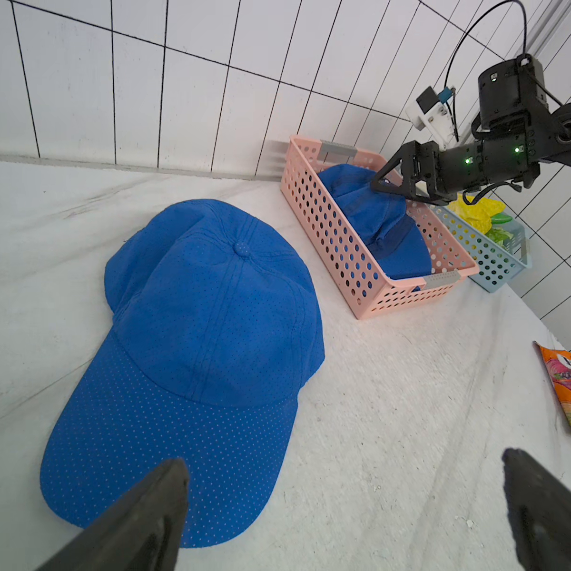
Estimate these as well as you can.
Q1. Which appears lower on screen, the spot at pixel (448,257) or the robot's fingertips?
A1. the robot's fingertips

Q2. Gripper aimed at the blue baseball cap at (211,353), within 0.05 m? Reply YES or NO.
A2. NO

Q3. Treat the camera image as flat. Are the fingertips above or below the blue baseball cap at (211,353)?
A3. below

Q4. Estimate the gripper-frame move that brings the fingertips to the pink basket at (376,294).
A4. right 0.055 m; down 0.092 m; forward 0.276 m

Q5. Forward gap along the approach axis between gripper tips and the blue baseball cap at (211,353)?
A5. ~0.121 m

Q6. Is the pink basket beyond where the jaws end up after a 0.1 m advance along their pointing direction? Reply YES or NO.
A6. YES

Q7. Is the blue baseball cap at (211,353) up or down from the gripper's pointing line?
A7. down

